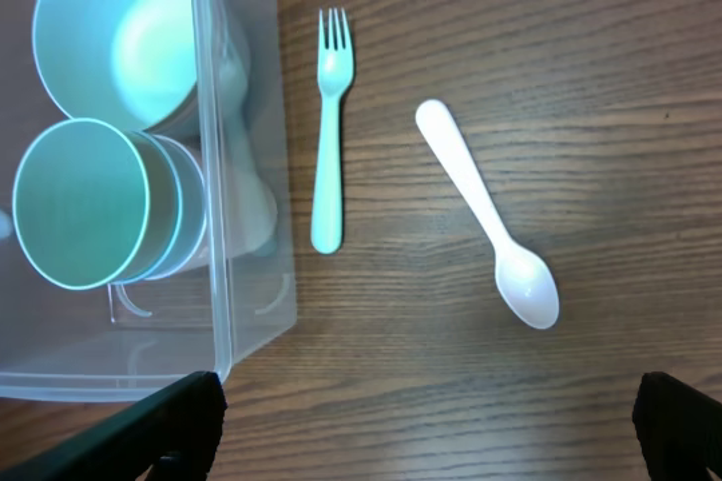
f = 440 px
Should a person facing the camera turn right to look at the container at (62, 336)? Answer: yes
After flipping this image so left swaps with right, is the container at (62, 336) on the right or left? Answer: right
